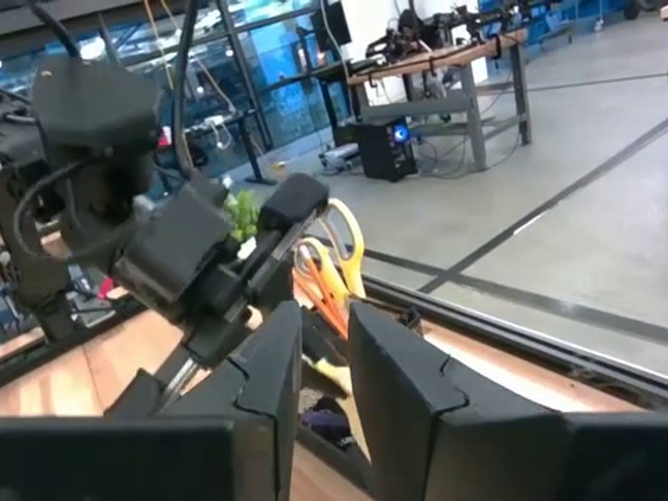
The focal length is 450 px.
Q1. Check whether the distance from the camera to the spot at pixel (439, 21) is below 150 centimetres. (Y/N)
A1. N

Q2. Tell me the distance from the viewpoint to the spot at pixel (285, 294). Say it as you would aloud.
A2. Twenty-seven centimetres

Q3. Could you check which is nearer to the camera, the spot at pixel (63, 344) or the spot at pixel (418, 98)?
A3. The spot at pixel (63, 344)

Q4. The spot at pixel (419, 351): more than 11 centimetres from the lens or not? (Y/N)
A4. N

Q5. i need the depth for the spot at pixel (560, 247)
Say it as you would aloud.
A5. Two hundred nineteen centimetres

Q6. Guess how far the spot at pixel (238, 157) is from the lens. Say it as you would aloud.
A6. Four hundred ninety-four centimetres

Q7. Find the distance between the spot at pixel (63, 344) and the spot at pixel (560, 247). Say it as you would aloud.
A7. Two hundred eleven centimetres

